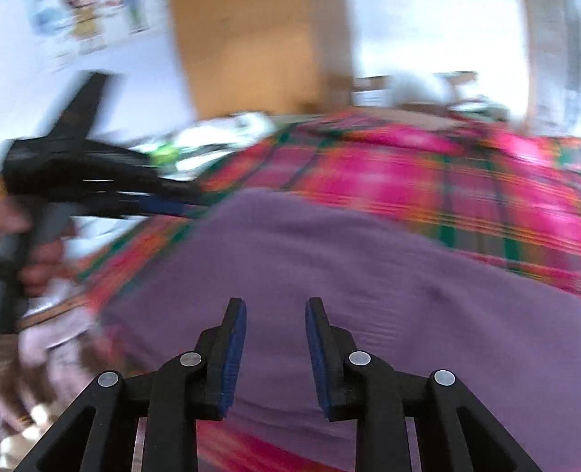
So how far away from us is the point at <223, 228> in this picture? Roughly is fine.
around 27 cm
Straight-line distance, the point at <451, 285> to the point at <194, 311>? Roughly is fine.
around 20 cm
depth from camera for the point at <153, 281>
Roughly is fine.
around 25 cm
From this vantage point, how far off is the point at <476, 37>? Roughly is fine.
around 89 cm
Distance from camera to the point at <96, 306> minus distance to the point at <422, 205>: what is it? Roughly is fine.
around -5 cm
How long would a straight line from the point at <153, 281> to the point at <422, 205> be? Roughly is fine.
around 30 cm
